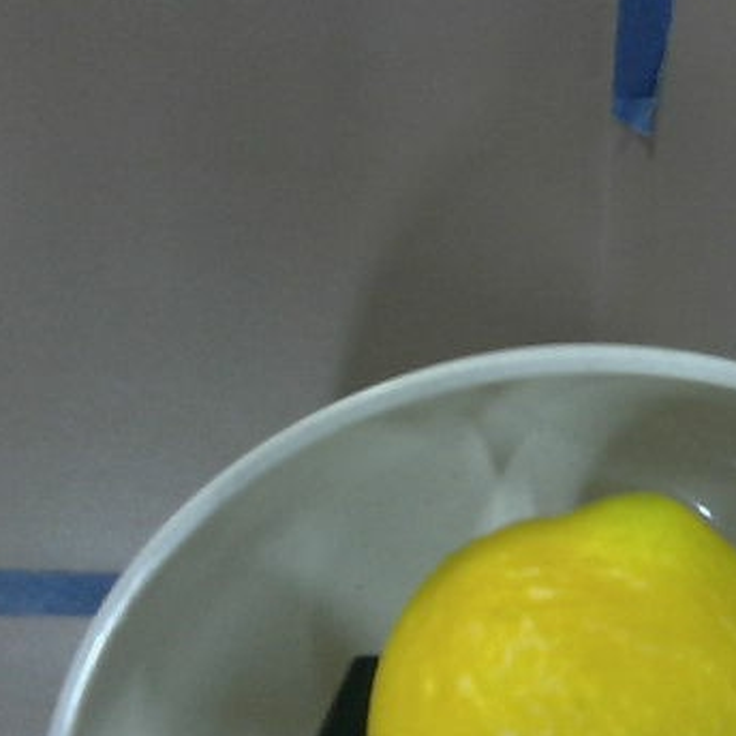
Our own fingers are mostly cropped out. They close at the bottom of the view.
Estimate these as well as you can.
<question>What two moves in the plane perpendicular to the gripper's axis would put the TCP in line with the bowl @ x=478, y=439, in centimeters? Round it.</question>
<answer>left by 2 cm and up by 3 cm</answer>
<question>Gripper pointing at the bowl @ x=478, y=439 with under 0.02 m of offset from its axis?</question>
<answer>no</answer>
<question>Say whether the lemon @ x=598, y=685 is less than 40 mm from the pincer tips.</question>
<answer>yes</answer>
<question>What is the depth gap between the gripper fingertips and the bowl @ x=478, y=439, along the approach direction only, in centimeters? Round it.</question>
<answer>~6 cm</answer>
